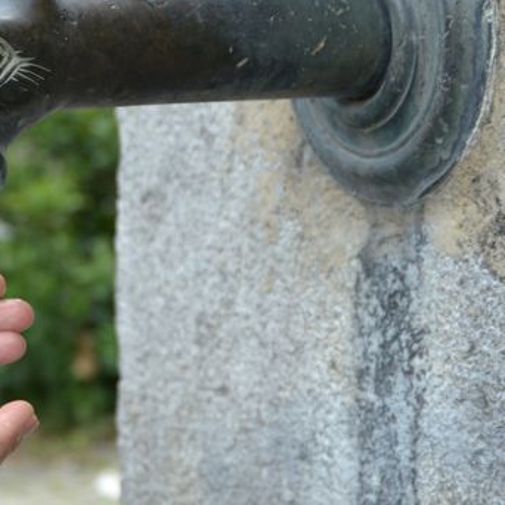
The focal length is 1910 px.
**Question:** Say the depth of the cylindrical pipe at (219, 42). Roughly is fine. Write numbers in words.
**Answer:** ninety-seven centimetres

